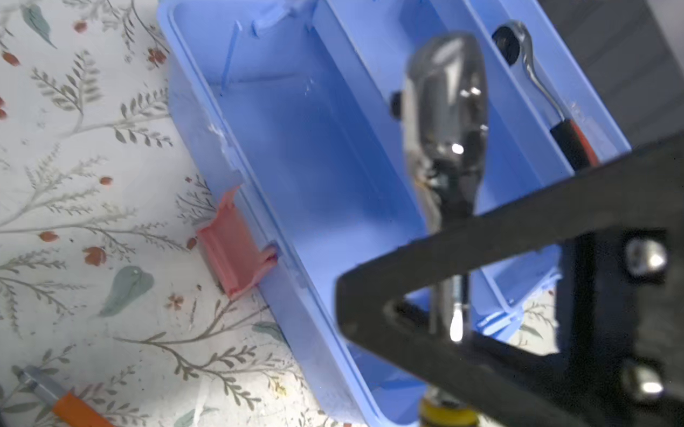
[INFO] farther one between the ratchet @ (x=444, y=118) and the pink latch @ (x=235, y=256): The pink latch.
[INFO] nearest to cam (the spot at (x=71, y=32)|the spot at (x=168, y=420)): The spot at (x=168, y=420).
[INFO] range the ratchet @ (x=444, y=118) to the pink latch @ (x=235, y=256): 0.17 m.
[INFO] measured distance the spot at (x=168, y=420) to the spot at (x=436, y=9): 0.31 m.
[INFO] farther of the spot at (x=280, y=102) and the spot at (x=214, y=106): The spot at (x=280, y=102).
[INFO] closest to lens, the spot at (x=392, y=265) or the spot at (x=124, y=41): The spot at (x=392, y=265).
